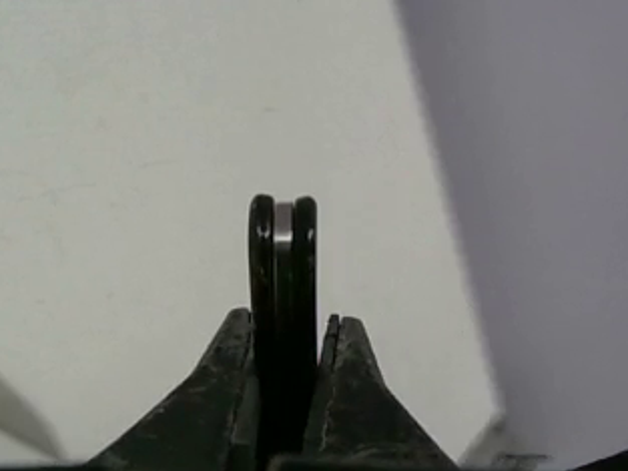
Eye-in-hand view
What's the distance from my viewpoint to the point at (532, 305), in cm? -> 69.4 cm
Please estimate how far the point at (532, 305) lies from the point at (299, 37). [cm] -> 33.4 cm
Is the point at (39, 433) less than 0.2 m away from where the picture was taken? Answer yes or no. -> no
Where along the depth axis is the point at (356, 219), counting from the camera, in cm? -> 53.5 cm
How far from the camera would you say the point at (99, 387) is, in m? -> 0.352 m
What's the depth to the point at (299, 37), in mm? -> 510 mm
